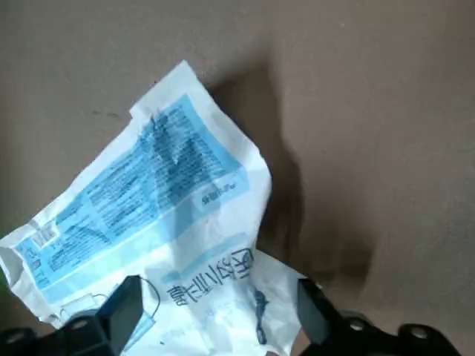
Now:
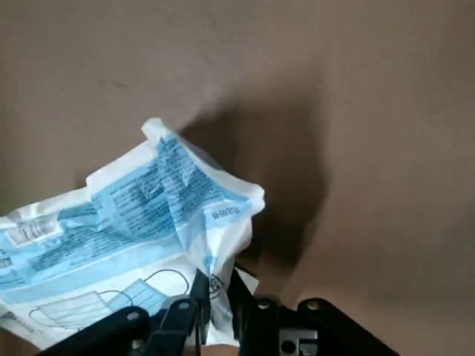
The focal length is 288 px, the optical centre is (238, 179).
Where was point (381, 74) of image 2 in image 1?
[358, 106]
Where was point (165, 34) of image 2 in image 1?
[157, 69]
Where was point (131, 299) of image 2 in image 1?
hidden
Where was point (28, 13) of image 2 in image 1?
[27, 49]
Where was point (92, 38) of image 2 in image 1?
[87, 72]
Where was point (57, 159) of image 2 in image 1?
[51, 186]
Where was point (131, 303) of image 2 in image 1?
hidden
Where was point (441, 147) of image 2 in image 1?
[417, 173]
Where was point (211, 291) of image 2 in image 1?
moved
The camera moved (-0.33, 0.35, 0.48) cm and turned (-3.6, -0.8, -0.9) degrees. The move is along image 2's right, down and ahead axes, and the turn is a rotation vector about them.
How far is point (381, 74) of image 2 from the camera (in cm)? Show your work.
Match in image 1: (358, 106)
Lens distortion: small
With the camera's turn undone = (358, 106) rotated by (3.6, 0.8, 0.9) degrees = (366, 88)
Disparity in x = 366 - 381 = -15 px
Pixels from centre = 366 - 238 = 128 px
Depth = (focal length * move right - pixels from centre * move ahead) / disparity = (288 * (-0.33) - 128 * 0.48) / (-15) = (-95.04 - 61.44) / (-15) = -156.48 / (-15) = 10.4 cm
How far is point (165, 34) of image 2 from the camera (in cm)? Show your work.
Match in image 1: (157, 69)
Lens distortion: small
With the camera's turn undone = (157, 69) rotated by (3.6, 0.8, 0.9) degrees = (161, 47)
Disparity in y = 47 - 34 = 13 px
Pixels from centre = 47 - 179 = -132 px
Depth = (focal length * move down - pixels from centre * move ahead) / disparity = (288 * 0.35 - (-132) * 0.48) / 13 = (100.8 - (-63.36)) / 13 = 164.16 / 13 = 12.6 cm
